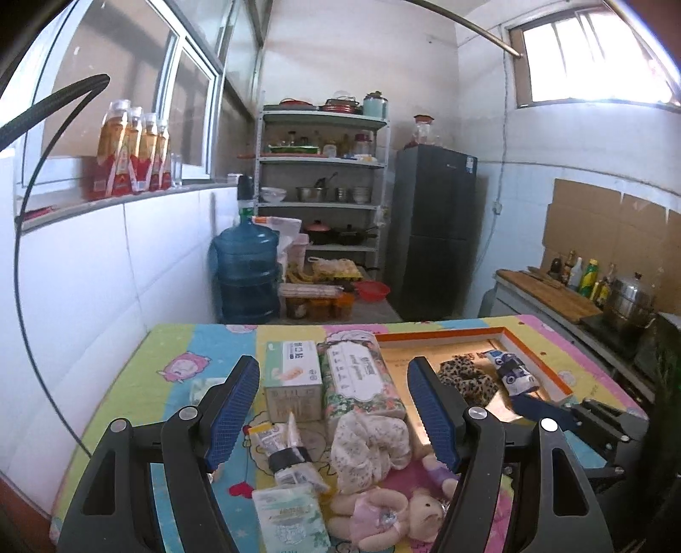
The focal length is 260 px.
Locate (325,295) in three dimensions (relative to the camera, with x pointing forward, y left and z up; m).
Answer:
(1.089, 0.041, -0.015)

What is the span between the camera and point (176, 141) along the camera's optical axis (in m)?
0.70

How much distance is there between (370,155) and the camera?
6.325ft

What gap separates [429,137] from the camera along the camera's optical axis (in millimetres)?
1913

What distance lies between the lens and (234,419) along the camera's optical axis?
3.28 inches

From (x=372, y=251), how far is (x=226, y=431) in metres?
2.12

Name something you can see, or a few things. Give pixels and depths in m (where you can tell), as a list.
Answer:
- water jug (247, 272)
- orange-rimmed cardboard tray (532, 357): 0.378 m
- floral cloth scrunchie (370, 447): 0.218 m
- green-white box (294, 379): 0.275 m
- blue-and-white rolled pack (511, 370): 0.342 m
- fridge (434, 230): 1.934 m

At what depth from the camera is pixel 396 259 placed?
217.8cm

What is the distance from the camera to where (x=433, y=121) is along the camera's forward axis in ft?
6.76

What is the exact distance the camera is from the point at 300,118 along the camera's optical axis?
1717 mm

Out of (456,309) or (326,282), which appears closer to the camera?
(326,282)

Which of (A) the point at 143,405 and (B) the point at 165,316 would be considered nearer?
(A) the point at 143,405

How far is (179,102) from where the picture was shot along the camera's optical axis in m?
0.64

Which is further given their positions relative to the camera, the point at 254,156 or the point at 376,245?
the point at 376,245

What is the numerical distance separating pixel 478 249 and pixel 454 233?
335 millimetres

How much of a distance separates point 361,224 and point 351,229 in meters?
0.20

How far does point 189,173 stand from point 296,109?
4.054 ft

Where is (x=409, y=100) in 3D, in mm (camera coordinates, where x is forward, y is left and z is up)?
(1950, -703, 1820)
